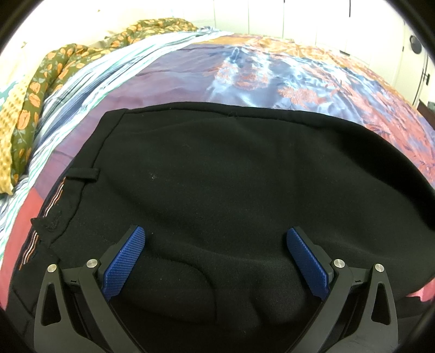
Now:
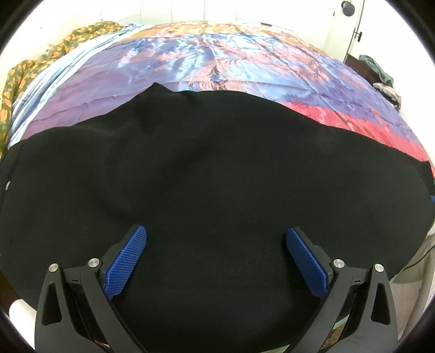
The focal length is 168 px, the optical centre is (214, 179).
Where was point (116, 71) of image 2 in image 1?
[216, 98]
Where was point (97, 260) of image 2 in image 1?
on the gripper
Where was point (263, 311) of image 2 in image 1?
on the gripper
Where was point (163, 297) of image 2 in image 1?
on the gripper
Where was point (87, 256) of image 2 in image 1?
on the gripper
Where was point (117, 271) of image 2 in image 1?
on the gripper
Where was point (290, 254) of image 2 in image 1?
on the gripper
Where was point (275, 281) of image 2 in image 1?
on the gripper
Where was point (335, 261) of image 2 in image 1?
on the gripper
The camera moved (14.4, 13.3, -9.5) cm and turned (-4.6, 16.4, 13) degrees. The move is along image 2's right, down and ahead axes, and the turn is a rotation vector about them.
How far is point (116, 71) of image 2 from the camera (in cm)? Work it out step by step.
In image 1: (216, 98)
Lens distortion: too large to triangulate
Depth by eye ≈ 26.8 cm
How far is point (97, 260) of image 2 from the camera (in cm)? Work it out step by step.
In image 1: it moves with the camera, so can't triangulate
Depth by eye ≈ 6.1 cm
